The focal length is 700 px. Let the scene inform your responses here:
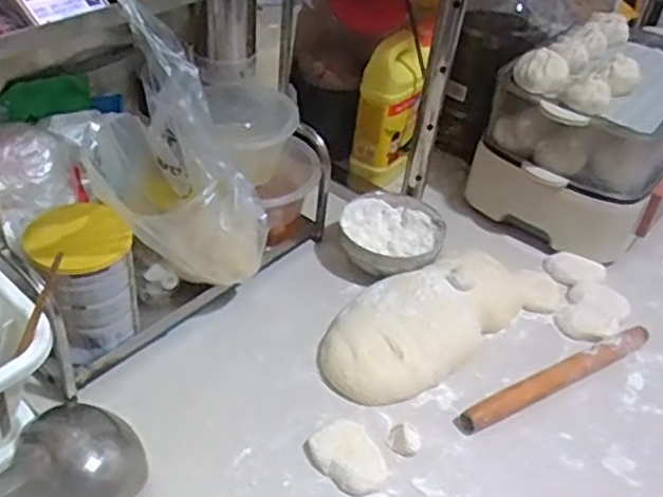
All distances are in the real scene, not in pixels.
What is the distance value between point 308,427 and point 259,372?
0.101 metres

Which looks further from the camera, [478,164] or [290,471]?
[478,164]

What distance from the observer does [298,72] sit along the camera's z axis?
3.726ft

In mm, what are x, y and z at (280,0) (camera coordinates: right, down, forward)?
(-63, -308, 867)

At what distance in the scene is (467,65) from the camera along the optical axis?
3.681ft

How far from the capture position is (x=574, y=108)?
3.018 ft

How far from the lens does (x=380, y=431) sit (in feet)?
2.380

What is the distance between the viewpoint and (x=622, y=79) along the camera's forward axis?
957 millimetres

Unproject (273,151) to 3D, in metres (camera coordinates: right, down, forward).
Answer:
(-0.071, -0.118, 0.852)

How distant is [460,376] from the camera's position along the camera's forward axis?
2.660 feet

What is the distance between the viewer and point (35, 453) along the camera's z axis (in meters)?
0.602

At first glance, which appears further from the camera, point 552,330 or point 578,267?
point 578,267

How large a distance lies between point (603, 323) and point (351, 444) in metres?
0.387

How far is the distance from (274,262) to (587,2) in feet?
3.532

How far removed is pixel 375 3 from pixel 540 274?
44.6 cm

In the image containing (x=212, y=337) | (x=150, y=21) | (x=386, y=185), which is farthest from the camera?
(x=386, y=185)

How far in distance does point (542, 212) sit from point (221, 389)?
50.9 cm

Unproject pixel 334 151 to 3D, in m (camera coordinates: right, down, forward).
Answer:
(0.005, -0.154, 1.113)

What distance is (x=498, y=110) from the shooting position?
0.997m

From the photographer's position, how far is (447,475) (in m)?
0.700

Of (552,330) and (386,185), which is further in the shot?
(386,185)

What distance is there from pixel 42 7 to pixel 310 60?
21.94 inches

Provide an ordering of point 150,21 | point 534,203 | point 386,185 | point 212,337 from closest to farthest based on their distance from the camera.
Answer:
point 150,21 < point 212,337 < point 534,203 < point 386,185
